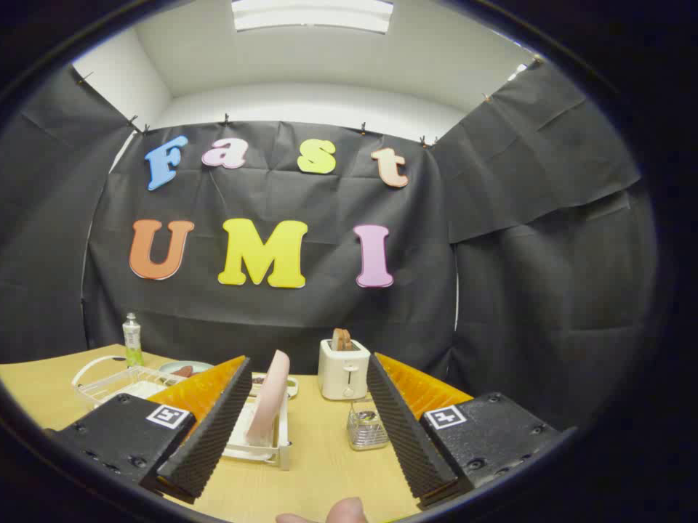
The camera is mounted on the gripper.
**Question:** If I'm looking through this camera, how far away is the small green-labelled bottle at pixel (133, 340)? Use a full sentence.
**Answer:** Looking through the camera, the small green-labelled bottle at pixel (133, 340) is about 16.5 in away.

**Question:** Depth estimate for the spot at (383, 286), please. Use a full sentence.
**Answer:** Measured from the camera, the spot at (383, 286) is 38.3 in away.

**Question:** Distance from camera: which is greater, the white toaster at pixel (343, 369) or the spot at (460, 225)? Use a full sentence.
**Answer:** Seen from the camera, of the white toaster at pixel (343, 369) and the spot at (460, 225) the further one is the spot at (460, 225).

**Question:** Range to the spot at (347, 359)? Use a full sentence.
**Answer:** Seen from the camera, the spot at (347, 359) lies at a depth of 20.6 in.

**Question:** what is distance between the white toaster at pixel (343, 369) and the small green-labelled bottle at pixel (133, 340)
Use a full sentence.
**Answer:** As the crow flies, the white toaster at pixel (343, 369) to the small green-labelled bottle at pixel (133, 340) is 24.2 in.

**Question:** Need depth of the spot at (344, 412) from the camera. Use a full sentence.
**Answer:** In camera coordinates, the spot at (344, 412) has a depth of 17.0 in.

**Question:** In three-dimensional space, how far apart are the spot at (498, 341) and the spot at (376, 207)? Use a full sentence.
**Answer:** The distance separating the spot at (498, 341) and the spot at (376, 207) is roughly 34.1 in.

